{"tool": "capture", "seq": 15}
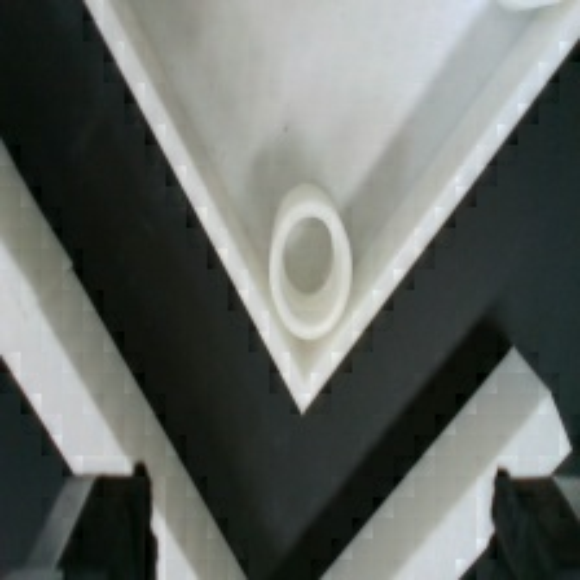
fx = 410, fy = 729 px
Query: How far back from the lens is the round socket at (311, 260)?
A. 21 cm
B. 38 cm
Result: A. 21 cm
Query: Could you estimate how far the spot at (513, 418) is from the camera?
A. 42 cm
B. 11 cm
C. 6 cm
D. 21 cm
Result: D. 21 cm
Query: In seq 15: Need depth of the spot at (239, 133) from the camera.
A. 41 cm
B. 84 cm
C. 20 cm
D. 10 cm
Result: C. 20 cm
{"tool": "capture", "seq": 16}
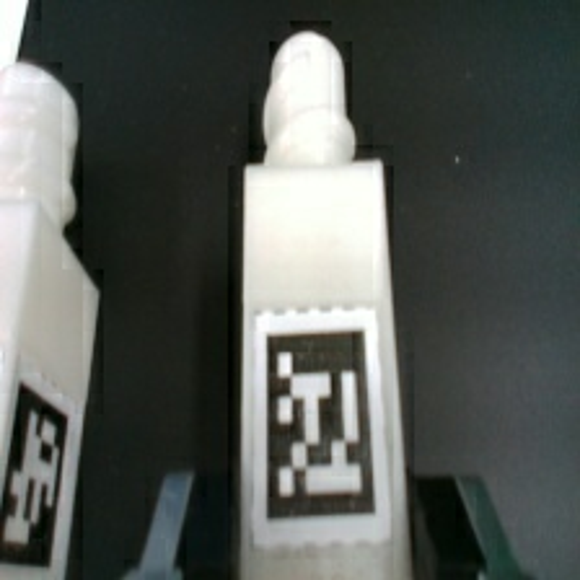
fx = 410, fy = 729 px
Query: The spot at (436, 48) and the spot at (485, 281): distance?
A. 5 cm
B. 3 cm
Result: A. 5 cm
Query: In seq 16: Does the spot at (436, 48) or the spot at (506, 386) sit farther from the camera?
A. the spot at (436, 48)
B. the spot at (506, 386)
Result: A. the spot at (436, 48)
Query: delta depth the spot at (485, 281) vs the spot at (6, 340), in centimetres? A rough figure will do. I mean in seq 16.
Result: 3 cm.
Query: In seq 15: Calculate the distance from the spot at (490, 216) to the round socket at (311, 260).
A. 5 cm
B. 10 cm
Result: B. 10 cm
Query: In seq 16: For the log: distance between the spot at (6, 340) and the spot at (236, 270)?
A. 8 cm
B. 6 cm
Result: B. 6 cm
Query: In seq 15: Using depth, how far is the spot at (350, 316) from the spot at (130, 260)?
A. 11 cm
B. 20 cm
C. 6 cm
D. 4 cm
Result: A. 11 cm
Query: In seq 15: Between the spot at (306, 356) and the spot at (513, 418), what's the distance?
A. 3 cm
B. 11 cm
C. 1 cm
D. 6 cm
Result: B. 11 cm
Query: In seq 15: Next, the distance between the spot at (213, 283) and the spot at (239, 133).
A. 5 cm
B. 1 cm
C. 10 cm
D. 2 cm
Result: A. 5 cm
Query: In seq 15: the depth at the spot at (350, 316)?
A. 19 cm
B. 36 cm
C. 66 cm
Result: A. 19 cm
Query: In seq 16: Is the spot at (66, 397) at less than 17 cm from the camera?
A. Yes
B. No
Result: A. Yes
